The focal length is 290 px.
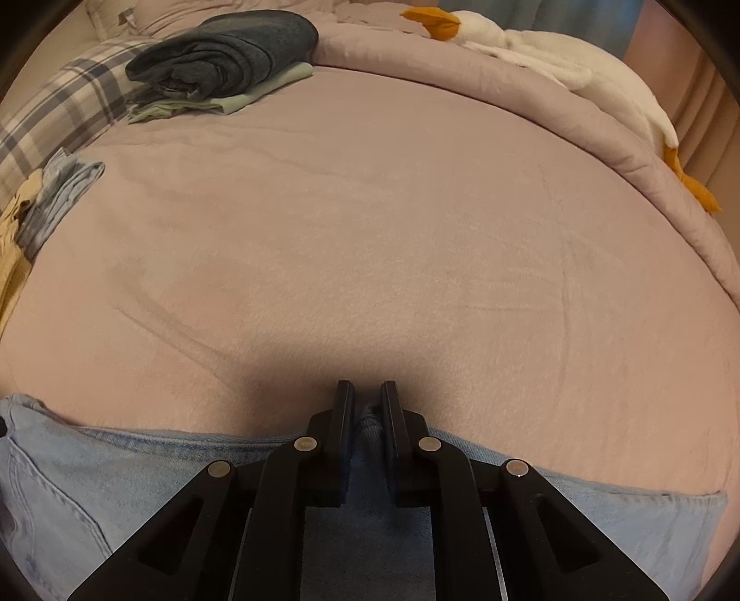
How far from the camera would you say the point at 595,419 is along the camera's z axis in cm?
11.4

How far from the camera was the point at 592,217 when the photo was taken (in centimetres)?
20.5

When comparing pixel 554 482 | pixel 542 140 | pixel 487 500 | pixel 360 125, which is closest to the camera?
pixel 487 500

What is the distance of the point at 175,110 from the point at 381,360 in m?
0.41

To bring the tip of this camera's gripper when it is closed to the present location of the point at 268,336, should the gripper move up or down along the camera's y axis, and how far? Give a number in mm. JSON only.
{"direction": "up", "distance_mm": 28}

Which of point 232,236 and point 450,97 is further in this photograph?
point 450,97

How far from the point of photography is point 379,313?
0.13 meters

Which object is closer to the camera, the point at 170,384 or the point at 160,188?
the point at 170,384

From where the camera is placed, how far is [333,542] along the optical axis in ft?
0.27

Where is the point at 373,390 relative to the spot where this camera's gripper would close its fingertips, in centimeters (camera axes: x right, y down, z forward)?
(0.1, -0.6, -1.4)

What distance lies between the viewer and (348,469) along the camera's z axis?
0.243ft

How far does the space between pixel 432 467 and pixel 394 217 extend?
138 mm

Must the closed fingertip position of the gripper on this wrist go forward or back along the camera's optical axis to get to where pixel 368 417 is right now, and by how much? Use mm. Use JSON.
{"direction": "back", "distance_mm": 20}

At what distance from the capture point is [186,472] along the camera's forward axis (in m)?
0.09

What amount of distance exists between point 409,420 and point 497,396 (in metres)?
0.05

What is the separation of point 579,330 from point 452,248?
9.5 cm

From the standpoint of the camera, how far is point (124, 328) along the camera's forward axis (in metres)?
0.11

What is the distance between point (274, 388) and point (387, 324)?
2.24 inches

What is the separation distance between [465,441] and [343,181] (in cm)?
16.9

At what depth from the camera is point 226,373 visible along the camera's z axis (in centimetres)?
11.1

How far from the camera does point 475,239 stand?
0.16 metres

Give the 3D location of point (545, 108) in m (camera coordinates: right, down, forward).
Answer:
(0.264, -0.311, 0.279)

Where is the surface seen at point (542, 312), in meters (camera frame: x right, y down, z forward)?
(0.100, -0.003, 0.142)

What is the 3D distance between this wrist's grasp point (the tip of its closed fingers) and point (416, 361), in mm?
27

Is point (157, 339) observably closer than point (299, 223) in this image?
Yes

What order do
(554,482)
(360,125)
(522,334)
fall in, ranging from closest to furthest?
(554,482) < (522,334) < (360,125)

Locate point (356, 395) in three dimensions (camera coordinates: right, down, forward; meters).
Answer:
(-0.005, 0.032, 0.113)
